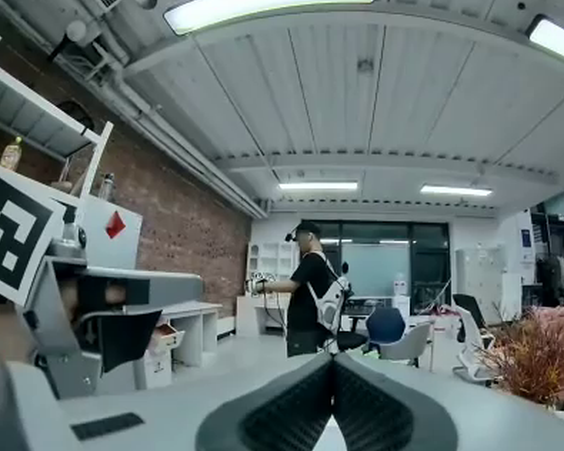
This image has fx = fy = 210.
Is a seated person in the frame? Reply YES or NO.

NO.

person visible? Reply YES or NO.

YES.

